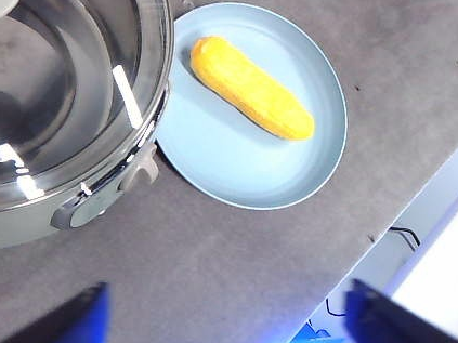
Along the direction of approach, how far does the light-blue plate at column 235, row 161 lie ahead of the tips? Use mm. Something like 318 millimetres.
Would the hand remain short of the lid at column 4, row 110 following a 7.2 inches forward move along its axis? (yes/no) yes
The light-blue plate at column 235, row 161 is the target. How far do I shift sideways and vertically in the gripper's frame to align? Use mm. The gripper should go 7 millimetres to the right and 55 millimetres down.
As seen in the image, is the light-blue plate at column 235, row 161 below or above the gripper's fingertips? In the image, the light-blue plate at column 235, row 161 is above the gripper's fingertips.
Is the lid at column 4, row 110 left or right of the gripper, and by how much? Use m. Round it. It's 0.16 metres to the left.
